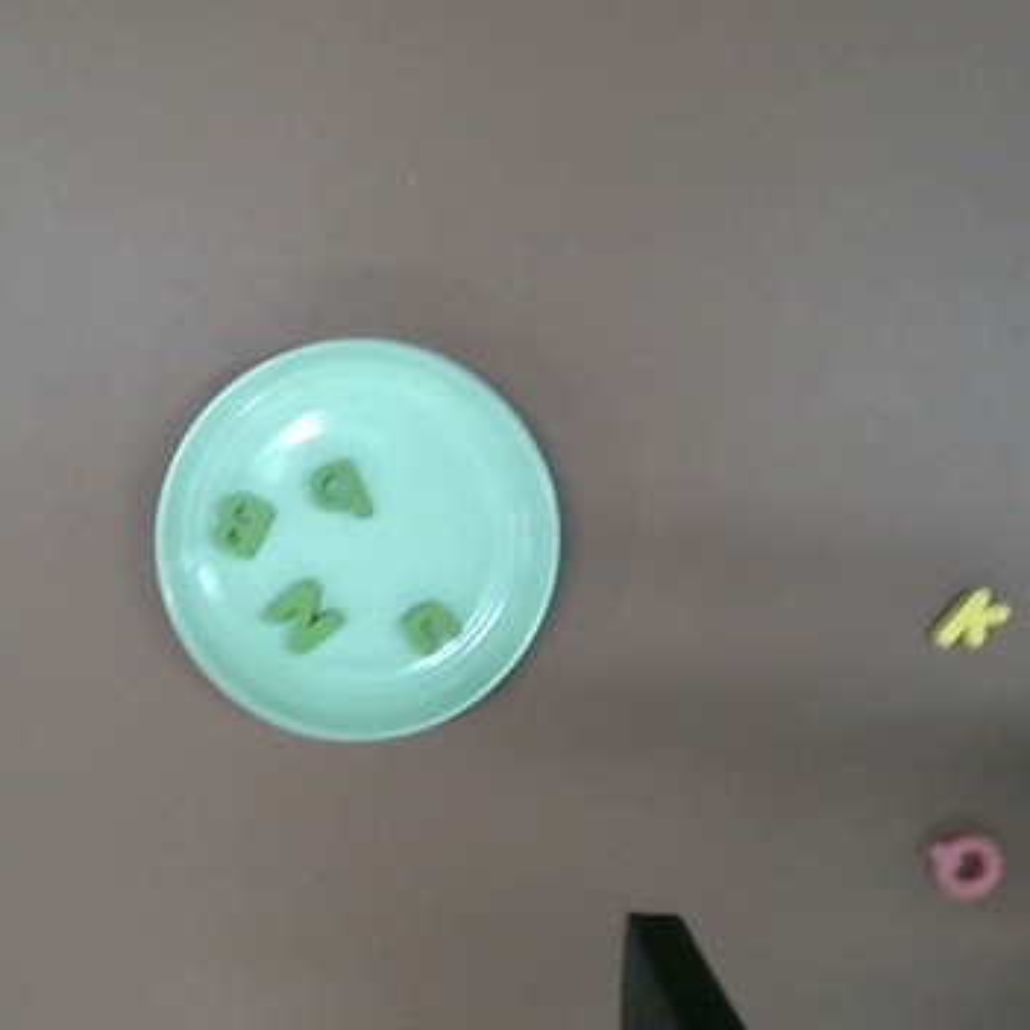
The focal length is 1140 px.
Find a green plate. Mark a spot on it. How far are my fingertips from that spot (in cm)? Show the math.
Where the fingertips would meet: pixel (287, 979), depth ≈ 16.4 cm
Green plate: pixel (435, 450), depth ≈ 57.8 cm
Forward = object depth - fingertip depth = 57.8 - 16.4 = 41.4 cm
Right of the fingertips ≈ 4.9 cm
Down from the fingertips ≈ -11.2 cm
Total distance = √(forward² + right² + down²) = √(41.4² + 4.9² + (-11.2)²) = 43.2 cm
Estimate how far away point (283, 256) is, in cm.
57.3
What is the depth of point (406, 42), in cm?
55.7
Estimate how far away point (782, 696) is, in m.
0.595
